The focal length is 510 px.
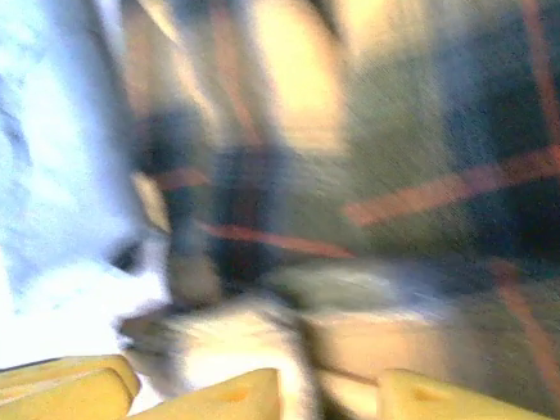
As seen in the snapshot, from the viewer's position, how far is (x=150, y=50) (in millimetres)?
258

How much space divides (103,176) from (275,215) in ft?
0.40

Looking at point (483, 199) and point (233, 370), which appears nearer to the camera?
point (483, 199)

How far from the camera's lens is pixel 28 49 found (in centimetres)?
30.8

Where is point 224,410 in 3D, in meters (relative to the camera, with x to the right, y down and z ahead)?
(-0.008, 0.029, 0.075)

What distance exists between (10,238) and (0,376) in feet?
0.79

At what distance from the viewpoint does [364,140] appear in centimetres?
13.4

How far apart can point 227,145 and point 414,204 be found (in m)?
0.12

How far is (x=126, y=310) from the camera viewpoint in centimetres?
34.2

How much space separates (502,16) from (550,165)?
3.8 centimetres

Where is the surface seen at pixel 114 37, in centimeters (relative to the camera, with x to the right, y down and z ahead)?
(-9.2, -9.7, 29.0)

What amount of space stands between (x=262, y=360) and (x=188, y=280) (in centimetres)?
11.5

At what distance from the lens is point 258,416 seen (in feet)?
0.24

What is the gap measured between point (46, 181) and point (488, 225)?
0.935 feet

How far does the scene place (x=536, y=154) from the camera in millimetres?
112

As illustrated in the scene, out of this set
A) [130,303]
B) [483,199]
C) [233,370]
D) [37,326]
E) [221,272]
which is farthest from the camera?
[37,326]

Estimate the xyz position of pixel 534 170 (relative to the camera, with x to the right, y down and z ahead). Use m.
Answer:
(0.059, -0.009, 0.112)

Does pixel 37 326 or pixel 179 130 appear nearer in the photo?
pixel 179 130

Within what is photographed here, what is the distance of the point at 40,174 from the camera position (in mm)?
331

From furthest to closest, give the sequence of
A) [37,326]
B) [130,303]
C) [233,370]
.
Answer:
1. [37,326]
2. [130,303]
3. [233,370]

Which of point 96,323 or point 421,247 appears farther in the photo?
point 96,323

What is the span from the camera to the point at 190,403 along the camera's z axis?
7.7 cm

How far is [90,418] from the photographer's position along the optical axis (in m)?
0.15
